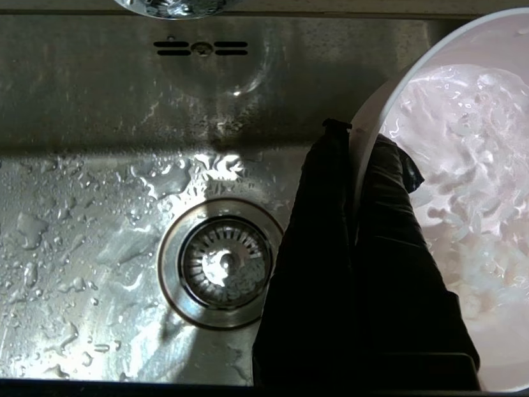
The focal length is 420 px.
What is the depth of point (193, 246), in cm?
38.4
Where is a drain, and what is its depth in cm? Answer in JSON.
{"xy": [222, 239], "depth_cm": 38.9}
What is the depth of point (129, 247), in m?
0.374
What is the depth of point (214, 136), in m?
0.372
